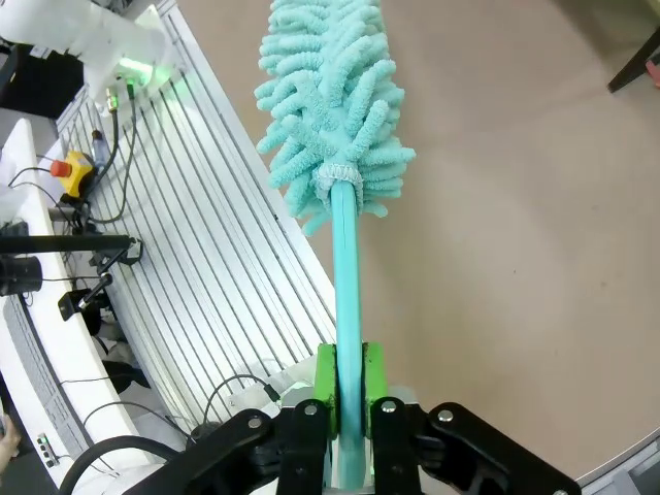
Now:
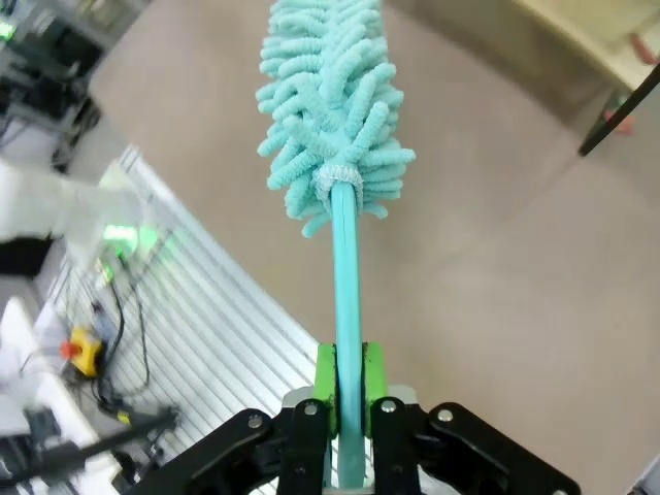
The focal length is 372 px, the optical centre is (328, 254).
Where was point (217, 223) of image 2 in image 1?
[218, 57]
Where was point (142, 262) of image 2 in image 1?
[149, 98]
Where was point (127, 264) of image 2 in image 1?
[134, 98]
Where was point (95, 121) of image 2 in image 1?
out of view
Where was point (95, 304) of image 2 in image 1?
[98, 131]
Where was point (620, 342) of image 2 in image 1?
[595, 303]
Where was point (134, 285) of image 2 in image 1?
[135, 119]
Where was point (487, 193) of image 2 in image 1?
[492, 87]
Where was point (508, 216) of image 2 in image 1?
[508, 116]
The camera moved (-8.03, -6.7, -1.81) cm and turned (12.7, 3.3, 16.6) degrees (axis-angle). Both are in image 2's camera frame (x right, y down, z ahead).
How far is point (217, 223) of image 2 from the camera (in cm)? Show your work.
Same point in image 1: (218, 57)
Lens distortion: too large to triangulate
Depth by eye: about 49.9 cm
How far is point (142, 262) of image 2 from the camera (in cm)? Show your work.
Same point in image 1: (149, 98)
Lens distortion: too large to triangulate
Depth by eye: about 68.4 cm
